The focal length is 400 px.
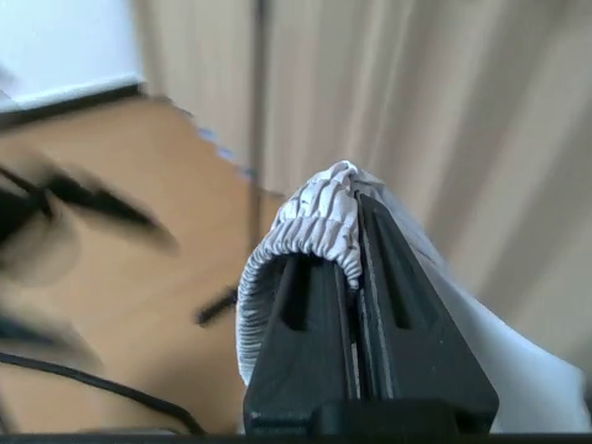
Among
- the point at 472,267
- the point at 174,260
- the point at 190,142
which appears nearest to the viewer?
the point at 472,267

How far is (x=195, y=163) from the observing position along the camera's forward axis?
1.503 metres

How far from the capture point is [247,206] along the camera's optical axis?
4.438ft

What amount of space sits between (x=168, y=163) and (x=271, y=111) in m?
0.567

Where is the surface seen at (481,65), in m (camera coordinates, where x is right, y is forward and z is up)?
(0.330, 0.693, 0.277)

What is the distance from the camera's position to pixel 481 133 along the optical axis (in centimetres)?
71.3

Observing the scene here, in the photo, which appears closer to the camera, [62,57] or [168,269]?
[168,269]

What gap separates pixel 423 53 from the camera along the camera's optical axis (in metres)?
0.710

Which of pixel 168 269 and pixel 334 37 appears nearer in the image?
pixel 334 37

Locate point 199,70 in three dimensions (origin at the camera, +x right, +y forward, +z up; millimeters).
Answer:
(-314, 1323, 493)

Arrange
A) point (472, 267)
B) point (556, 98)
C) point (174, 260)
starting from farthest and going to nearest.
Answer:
point (174, 260) → point (472, 267) → point (556, 98)

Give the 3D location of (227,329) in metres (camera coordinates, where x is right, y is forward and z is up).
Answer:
(-0.176, 1.049, -0.281)

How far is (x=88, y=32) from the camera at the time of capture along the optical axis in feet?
5.435

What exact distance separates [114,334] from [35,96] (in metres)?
1.208

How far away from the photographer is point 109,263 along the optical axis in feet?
3.889

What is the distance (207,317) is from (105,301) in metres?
0.286

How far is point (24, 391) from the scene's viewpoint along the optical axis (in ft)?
3.060

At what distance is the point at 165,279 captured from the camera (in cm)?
115.0

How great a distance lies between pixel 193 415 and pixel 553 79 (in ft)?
3.146

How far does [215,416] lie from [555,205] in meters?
0.825

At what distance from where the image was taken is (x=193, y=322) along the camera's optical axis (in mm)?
1060

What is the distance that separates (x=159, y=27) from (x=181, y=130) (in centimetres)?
40.9
